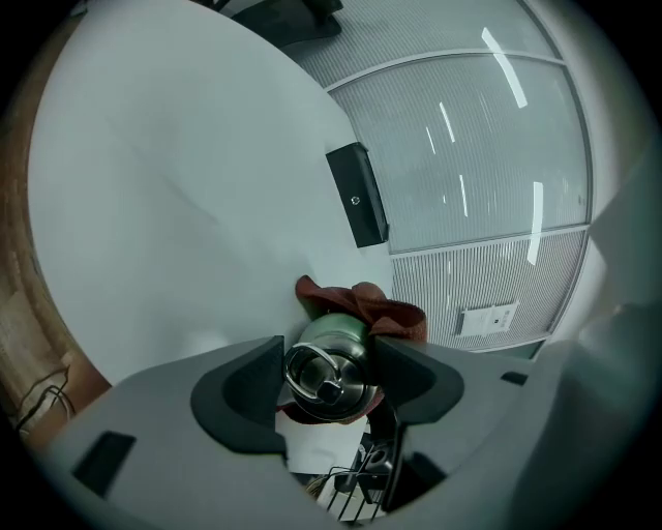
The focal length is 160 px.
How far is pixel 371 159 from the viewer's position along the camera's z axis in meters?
0.768

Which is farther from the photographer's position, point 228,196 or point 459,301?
point 459,301

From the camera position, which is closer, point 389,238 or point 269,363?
point 269,363

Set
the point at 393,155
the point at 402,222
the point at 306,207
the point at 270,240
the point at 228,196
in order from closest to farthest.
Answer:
the point at 228,196 < the point at 270,240 < the point at 306,207 < the point at 393,155 < the point at 402,222

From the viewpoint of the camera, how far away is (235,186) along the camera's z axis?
129 mm

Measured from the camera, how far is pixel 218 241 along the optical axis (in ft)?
0.368

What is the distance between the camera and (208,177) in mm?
105

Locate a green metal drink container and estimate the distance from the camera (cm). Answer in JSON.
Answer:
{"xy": [328, 361], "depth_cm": 7.1}

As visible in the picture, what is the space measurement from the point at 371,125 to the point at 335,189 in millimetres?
706

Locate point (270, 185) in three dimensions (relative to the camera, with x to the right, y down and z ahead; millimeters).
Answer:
(-70, -91, 169)

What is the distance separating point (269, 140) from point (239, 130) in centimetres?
4.8

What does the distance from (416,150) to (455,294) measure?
3.179 feet

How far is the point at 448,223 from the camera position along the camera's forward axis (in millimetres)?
764

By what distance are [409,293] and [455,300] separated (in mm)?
362

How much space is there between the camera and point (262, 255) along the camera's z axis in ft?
0.495

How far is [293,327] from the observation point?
0.172 m

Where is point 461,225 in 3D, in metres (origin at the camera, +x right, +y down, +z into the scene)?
(0.770, -0.214, 0.734)

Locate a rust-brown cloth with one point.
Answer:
(374,311)

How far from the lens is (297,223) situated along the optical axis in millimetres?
207
